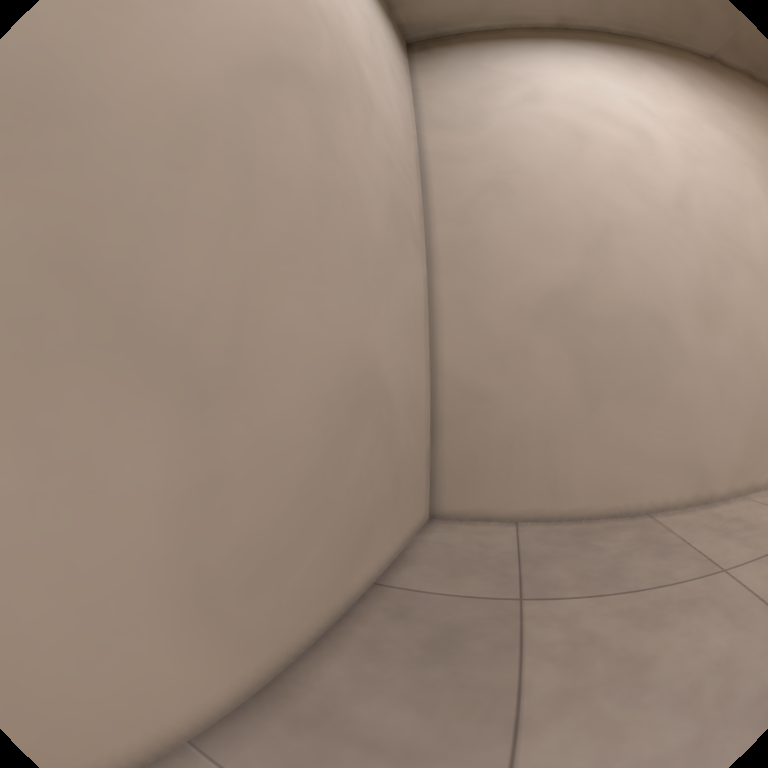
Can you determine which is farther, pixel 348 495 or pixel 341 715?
pixel 348 495

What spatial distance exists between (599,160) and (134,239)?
4.234 feet

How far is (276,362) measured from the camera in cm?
28.6

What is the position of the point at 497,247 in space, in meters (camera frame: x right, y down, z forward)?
(0.343, -0.412, 0.834)

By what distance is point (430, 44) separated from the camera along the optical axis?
1.041m

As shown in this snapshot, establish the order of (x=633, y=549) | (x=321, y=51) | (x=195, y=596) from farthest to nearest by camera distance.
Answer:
(x=633, y=549) → (x=321, y=51) → (x=195, y=596)

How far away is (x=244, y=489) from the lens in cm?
23.6

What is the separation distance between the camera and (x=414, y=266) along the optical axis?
0.779 meters

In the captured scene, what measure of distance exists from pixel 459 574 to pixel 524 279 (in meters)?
0.768

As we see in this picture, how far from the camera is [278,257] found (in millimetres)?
286

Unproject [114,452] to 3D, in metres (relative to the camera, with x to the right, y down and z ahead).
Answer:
(-0.161, 0.041, 0.133)

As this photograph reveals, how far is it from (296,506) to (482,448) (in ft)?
2.023

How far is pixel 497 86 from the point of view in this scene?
2.856 ft

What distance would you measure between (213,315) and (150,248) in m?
0.075

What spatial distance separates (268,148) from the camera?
0.831 ft

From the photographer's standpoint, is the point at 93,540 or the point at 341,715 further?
the point at 341,715

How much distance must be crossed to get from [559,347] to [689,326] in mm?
456

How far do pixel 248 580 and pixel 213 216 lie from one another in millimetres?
315

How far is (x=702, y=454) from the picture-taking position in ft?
1.764

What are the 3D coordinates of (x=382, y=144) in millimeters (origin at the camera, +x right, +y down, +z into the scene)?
(-4, -575, 593)

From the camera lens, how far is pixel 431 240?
916mm

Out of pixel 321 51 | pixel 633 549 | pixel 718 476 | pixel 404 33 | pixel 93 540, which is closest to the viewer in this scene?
pixel 93 540
